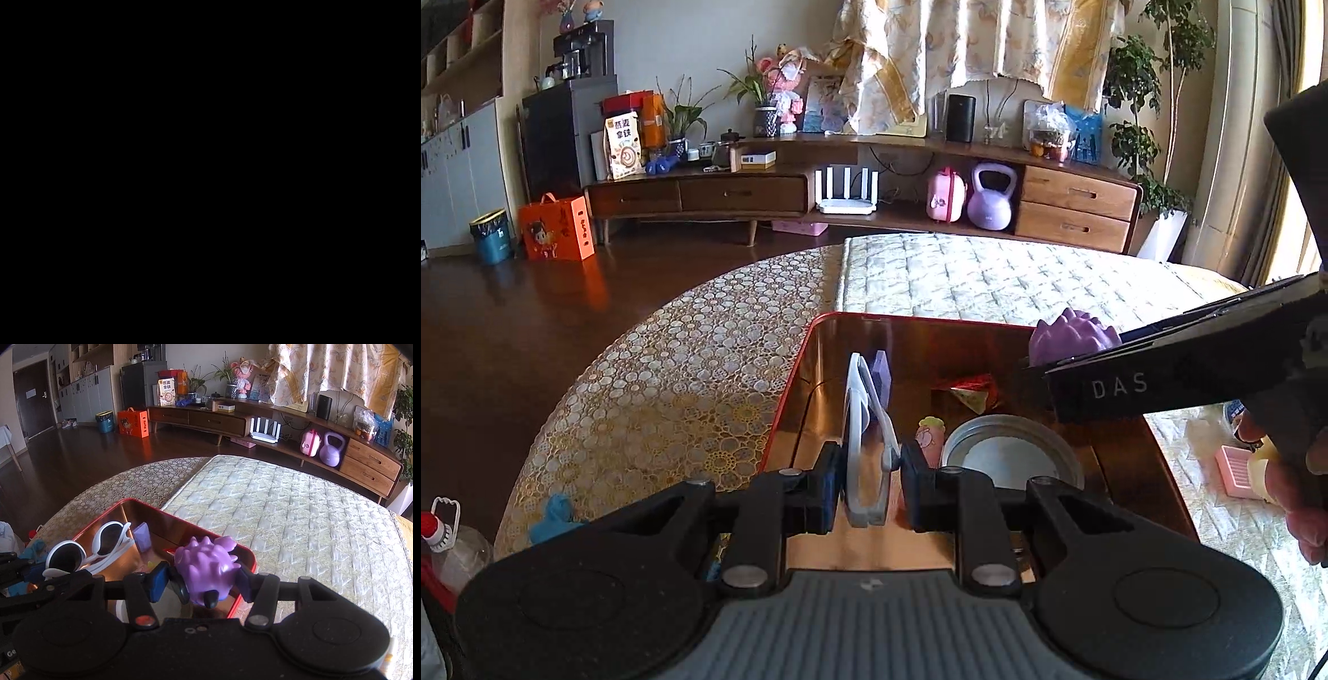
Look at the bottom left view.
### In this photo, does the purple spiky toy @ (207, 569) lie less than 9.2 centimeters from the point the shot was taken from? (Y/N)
N

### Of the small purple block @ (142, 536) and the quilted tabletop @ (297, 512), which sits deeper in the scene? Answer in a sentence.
My answer is the quilted tabletop.

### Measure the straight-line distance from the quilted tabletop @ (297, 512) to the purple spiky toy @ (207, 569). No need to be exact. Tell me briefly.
roughly 27 centimeters

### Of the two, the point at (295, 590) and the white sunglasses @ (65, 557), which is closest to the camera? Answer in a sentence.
It looks like the point at (295, 590) is nearer.

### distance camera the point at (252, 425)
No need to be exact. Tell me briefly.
Somewhere near 150 centimeters.

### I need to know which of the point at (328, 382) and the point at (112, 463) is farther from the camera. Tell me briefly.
The point at (112, 463).

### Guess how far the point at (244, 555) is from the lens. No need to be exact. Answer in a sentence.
I'd estimate 18 centimeters.

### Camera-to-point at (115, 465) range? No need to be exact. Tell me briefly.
Close to 152 centimeters.

